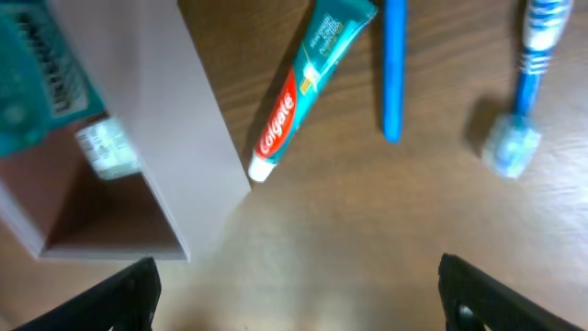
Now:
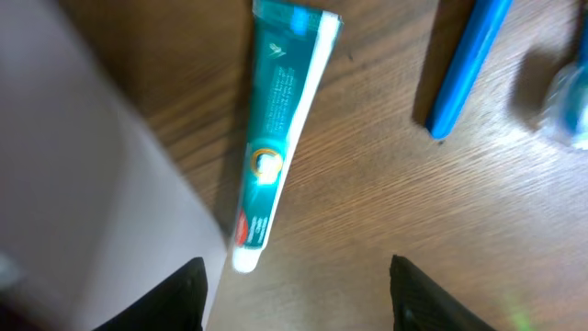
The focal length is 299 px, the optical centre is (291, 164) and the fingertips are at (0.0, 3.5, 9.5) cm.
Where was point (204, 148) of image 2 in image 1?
[244, 92]
